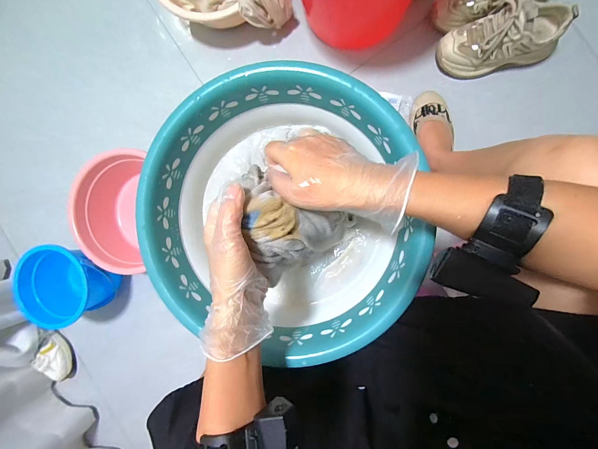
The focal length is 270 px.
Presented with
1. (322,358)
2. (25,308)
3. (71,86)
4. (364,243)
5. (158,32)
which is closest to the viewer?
(322,358)

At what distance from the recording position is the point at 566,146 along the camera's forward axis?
0.774 ft

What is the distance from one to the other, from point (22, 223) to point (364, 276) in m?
1.133

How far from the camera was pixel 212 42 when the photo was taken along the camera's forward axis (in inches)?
28.91

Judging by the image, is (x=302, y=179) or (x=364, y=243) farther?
(x=364, y=243)

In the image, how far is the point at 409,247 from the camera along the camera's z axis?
0.330 meters

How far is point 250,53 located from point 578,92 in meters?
0.845

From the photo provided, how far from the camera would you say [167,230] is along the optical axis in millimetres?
387

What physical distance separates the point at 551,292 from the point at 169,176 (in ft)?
1.524

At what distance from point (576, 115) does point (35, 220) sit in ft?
5.403

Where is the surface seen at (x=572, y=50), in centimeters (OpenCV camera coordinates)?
(63.5, -40.2, 61.4)

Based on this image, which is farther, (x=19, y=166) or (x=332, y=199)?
(x=19, y=166)

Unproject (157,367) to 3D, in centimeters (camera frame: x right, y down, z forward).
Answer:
(-49.2, 49.7, 92.1)

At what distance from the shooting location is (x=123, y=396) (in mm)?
869

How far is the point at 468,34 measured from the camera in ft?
1.943

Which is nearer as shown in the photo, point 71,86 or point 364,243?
point 364,243

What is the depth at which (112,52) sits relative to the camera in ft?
2.689

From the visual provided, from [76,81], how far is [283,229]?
3.339 ft

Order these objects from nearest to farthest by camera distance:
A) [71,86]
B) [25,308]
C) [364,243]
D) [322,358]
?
[322,358]
[364,243]
[25,308]
[71,86]

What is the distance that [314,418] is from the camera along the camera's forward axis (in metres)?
0.363

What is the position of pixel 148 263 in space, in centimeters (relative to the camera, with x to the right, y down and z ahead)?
(-20.5, 5.3, 36.1)

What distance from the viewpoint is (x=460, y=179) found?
0.217 metres

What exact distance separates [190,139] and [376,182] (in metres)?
0.275
